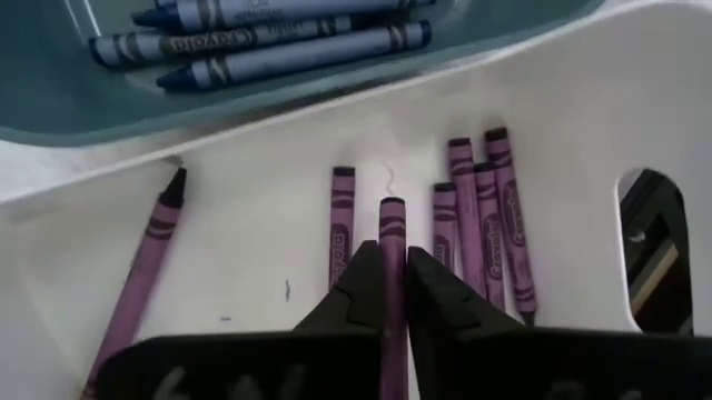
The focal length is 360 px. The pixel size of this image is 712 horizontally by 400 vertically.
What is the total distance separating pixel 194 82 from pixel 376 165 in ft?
0.220

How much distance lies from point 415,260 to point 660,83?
71 mm

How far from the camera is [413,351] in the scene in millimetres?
88

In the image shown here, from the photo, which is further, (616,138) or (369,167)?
(369,167)

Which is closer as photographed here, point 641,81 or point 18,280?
point 641,81

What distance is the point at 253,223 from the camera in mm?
130

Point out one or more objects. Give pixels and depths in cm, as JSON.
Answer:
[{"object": "purple crayon", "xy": [389, 238], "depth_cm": 10.3}, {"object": "white tray", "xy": [579, 111], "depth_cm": 11.1}]

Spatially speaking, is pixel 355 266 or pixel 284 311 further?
pixel 284 311

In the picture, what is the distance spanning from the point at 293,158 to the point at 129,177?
5.4 cm

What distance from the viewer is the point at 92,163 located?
4.44 inches

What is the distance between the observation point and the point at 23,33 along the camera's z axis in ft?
0.303

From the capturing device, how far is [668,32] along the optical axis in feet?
0.249

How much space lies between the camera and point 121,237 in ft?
0.394

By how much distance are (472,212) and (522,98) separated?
4.7cm

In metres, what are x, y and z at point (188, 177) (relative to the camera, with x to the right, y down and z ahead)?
(-0.058, -0.008, 0.122)

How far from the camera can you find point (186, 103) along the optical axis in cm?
11.3

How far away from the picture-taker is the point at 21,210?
112 millimetres

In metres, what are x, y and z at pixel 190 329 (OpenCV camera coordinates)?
(-0.061, 0.047, 0.131)
